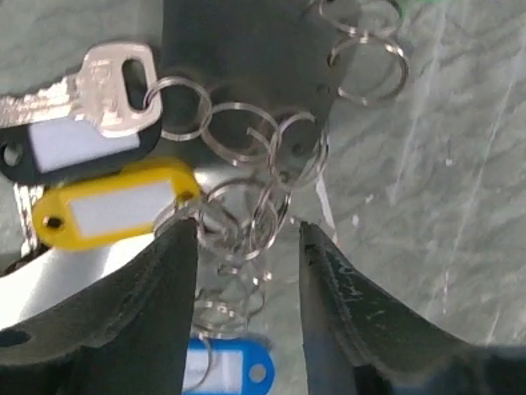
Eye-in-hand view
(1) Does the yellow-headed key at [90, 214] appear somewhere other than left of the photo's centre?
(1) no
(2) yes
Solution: (1) no
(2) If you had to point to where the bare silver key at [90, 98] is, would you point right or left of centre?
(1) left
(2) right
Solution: (1) left
